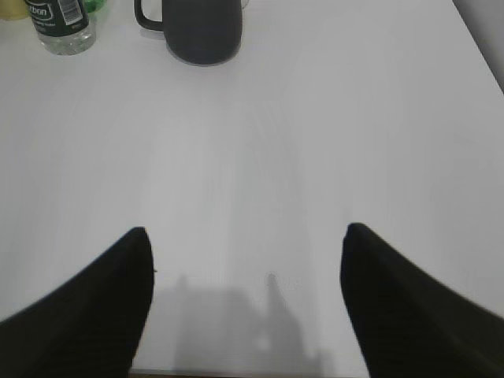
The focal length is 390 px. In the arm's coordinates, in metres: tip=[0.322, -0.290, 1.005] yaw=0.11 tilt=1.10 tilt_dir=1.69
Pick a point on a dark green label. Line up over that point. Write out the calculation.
Dark green label: pixel (55, 17)
Spot straight below the gripper: (249, 372)
Error right in the picture: about -0.183 m
Error up in the picture: about 0.302 m
Picture right, in the arm's axes = (cos(yaw), sin(yaw)) = (cos(0.11), sin(0.11)) = (0.994, 0.110)
Picture up, in the arm's axes = (-sin(yaw), cos(yaw)) = (-0.110, 0.994)
Move = error right * picture right + error up * picture up = -0.183 * (0.994, 0.110) + 0.302 * (-0.110, 0.994) = (-0.215, 0.280) m
Goal = tip + move = (0.322, -0.290) + (-0.215, 0.280) = (0.107, -0.010) m
Distance to move = sqrt((-0.215)^2 + 0.280^2) = 0.353 m
Already lined up (within 0.02 m)? 0.353 >= 0.02, so no
